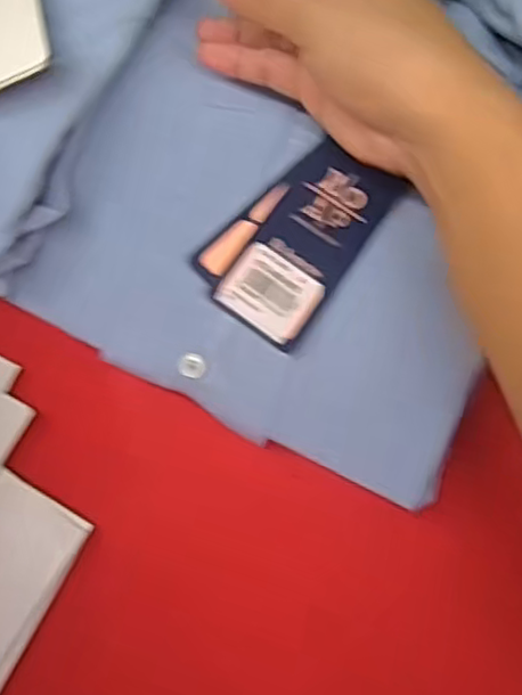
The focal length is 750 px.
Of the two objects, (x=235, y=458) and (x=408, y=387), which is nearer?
(x=408, y=387)

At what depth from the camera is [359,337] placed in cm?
32.5

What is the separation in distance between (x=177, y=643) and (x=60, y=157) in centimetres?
22.4

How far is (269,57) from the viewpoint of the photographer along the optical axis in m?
0.32

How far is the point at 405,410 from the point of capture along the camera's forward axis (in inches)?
12.72

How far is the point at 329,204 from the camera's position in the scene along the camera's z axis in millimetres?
333

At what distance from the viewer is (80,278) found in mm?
326

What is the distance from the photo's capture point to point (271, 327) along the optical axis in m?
0.32

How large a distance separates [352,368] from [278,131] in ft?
0.38

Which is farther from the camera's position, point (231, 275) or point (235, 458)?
point (235, 458)

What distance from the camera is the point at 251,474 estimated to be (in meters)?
0.37

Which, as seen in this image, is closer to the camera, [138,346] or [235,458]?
[138,346]

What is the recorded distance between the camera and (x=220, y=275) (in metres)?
0.32

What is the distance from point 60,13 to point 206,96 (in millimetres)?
81

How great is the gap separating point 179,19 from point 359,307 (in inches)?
6.52

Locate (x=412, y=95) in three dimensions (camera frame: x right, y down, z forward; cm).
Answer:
(5.2, -8.7, 25.4)

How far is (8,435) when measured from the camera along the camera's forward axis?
318 mm

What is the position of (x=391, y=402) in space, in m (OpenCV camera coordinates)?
(0.052, 0.021, 0.323)

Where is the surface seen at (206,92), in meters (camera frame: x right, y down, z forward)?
(-0.025, -0.122, 0.345)

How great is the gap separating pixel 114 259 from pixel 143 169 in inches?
1.77

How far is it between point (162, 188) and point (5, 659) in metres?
0.20
